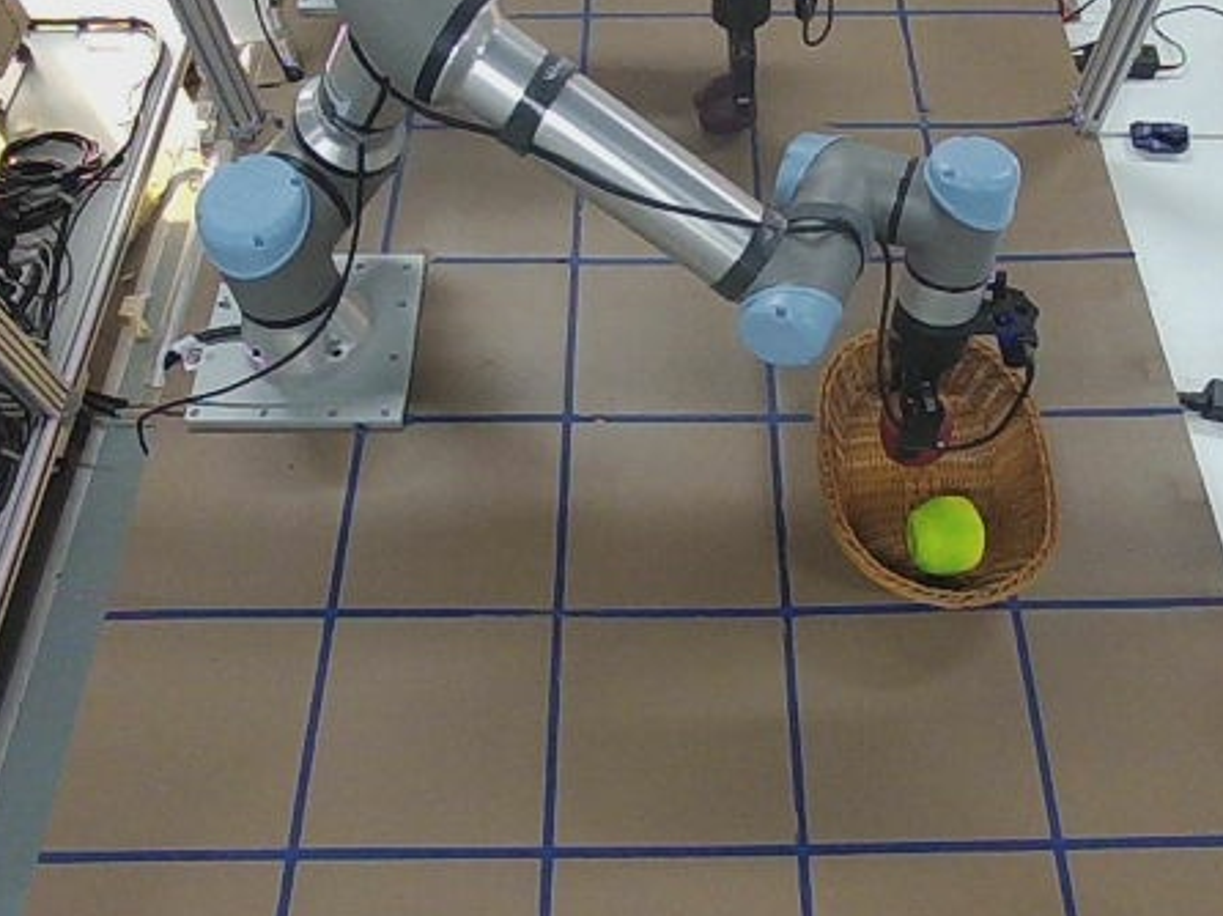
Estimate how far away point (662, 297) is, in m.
1.27
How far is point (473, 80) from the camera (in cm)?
72.3
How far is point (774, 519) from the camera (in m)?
1.12
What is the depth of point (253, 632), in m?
1.06
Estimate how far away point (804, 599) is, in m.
1.07
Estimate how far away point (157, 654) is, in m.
1.04
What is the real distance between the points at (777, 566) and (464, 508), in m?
0.35
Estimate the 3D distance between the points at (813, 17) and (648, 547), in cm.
66.8
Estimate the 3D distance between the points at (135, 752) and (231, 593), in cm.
17.8
